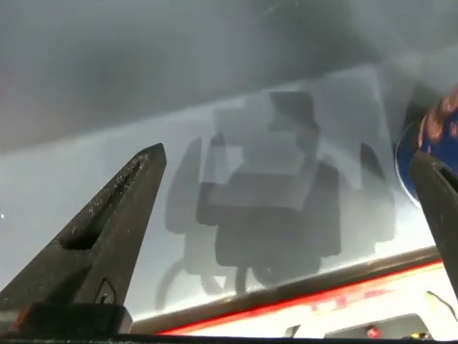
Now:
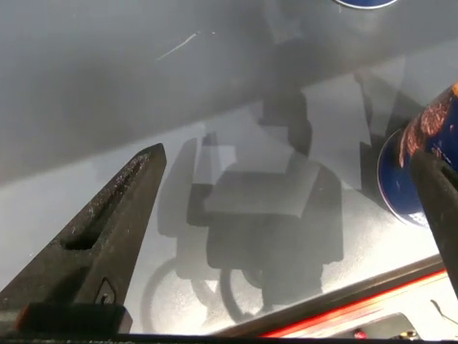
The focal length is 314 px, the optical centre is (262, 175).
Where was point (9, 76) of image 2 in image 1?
[109, 34]
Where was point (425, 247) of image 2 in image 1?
out of view
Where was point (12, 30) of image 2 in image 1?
out of view
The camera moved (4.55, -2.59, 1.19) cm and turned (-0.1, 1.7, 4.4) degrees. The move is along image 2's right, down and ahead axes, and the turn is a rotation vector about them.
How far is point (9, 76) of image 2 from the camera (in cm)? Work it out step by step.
In image 1: (109, 34)
Lens distortion: too large to triangulate
Estimated depth: about 20.4 cm
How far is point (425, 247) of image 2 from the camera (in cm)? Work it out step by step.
In image 1: out of view, so can't triangulate
Estimated depth: about 18.3 cm
